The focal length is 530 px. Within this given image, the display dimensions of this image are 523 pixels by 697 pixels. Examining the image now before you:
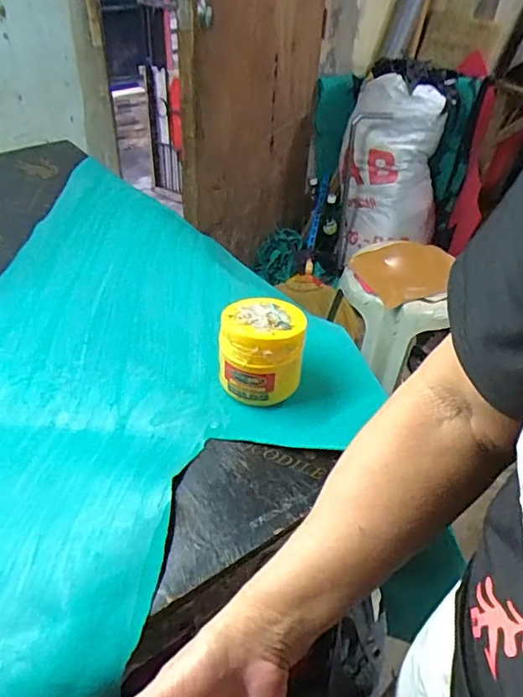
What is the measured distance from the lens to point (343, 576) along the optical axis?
1.128 feet

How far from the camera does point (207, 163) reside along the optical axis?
1.535 metres

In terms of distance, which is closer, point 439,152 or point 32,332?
point 32,332

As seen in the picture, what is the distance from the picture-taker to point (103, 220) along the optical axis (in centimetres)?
87.6

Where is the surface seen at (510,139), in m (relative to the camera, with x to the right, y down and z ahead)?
(0.759, -0.636, 1.621)

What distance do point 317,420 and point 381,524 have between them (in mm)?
251

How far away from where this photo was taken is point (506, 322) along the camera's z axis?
255 millimetres

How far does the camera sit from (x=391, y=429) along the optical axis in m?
0.350

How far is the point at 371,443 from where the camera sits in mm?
361

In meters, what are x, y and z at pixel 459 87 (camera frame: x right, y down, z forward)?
(0.611, -0.804, 1.641)

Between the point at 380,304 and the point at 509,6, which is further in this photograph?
the point at 509,6

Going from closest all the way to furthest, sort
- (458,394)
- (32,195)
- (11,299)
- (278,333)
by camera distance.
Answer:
(458,394) → (278,333) → (11,299) → (32,195)

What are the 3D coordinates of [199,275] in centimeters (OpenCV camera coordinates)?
(-9.1, -10.7, 77.9)

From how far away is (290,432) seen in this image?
0.575m

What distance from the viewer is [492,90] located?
4.911ft

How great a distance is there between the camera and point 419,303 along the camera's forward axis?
1.068 m

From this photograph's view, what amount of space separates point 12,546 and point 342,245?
170.0 cm

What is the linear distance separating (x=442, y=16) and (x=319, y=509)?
5.857 feet

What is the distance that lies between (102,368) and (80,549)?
0.780 ft

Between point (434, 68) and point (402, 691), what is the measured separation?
1.637 m

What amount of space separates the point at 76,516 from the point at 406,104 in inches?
58.93

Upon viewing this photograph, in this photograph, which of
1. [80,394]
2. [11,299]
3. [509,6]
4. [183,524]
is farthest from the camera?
[509,6]

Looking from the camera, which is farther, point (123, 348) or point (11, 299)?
point (11, 299)
